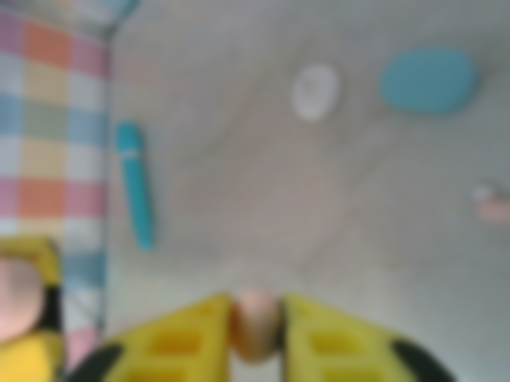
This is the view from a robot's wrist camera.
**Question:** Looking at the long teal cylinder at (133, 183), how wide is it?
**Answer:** 1.3 in

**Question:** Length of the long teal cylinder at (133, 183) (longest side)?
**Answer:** 9.1 in

